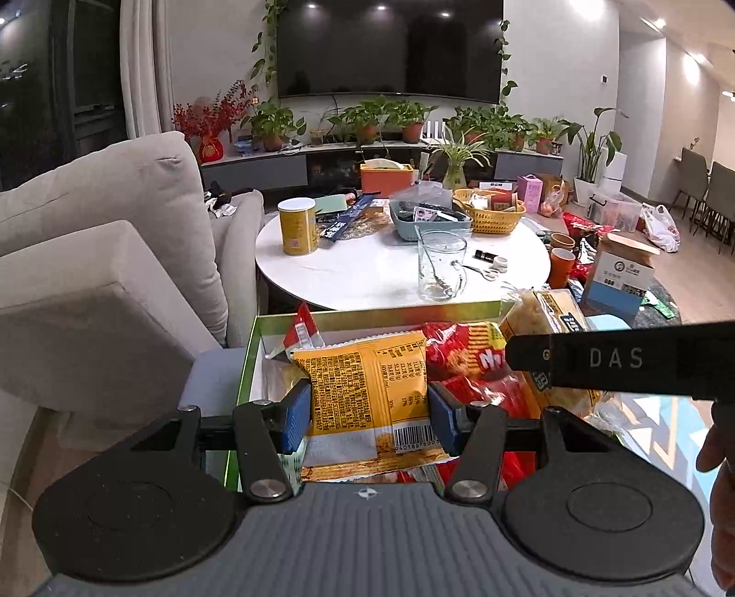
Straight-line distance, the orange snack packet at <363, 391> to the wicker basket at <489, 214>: 32 in.
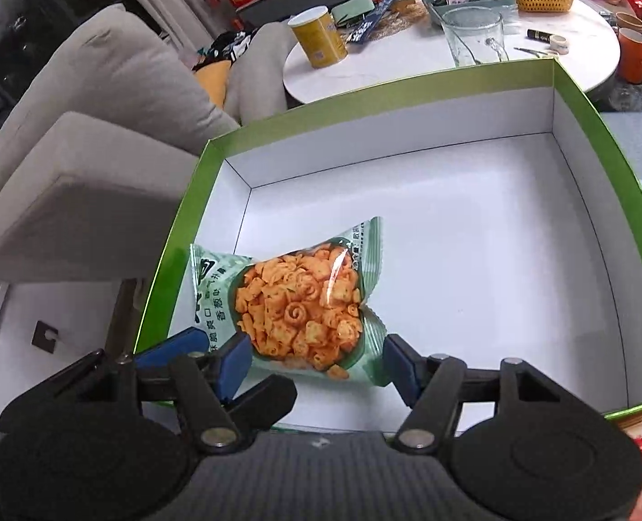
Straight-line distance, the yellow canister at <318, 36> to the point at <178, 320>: 23 in.
